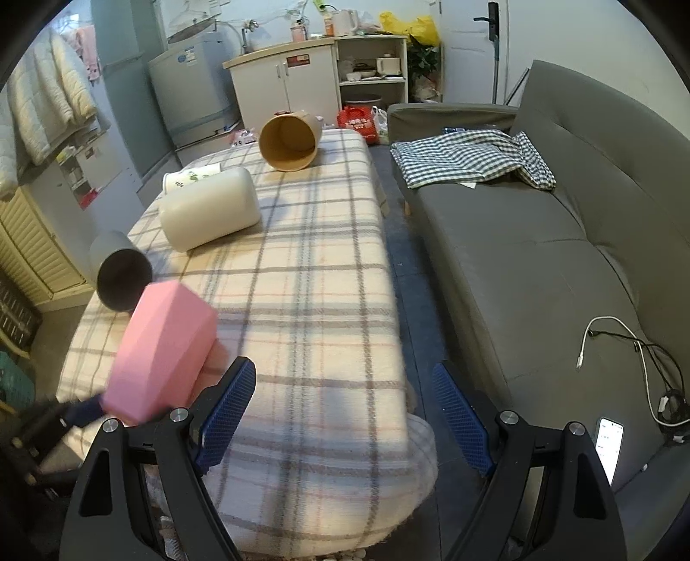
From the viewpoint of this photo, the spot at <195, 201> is 9.0 in away.
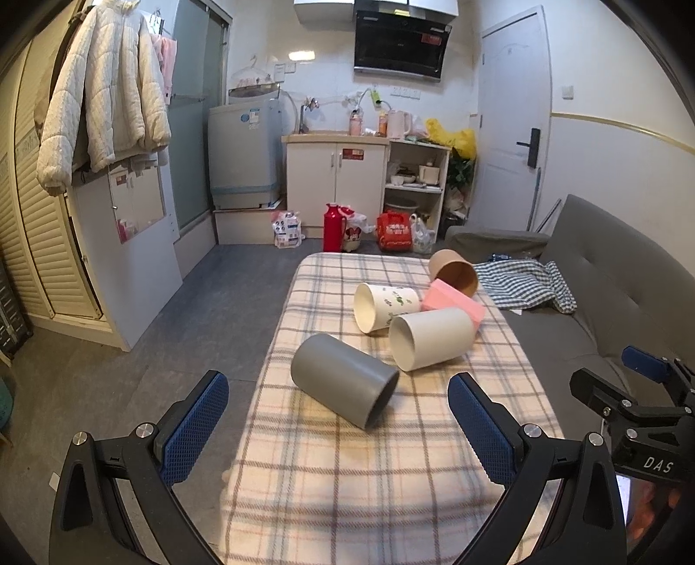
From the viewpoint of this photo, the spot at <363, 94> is 67.7 in away.
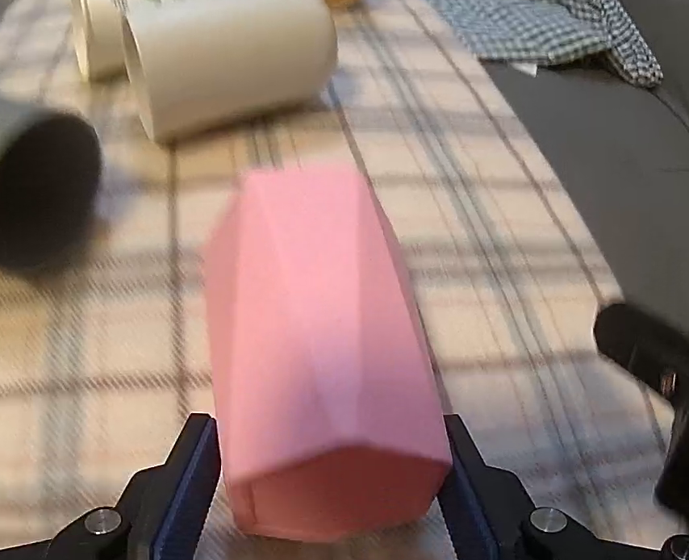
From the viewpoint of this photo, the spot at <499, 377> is 7.3 in away.
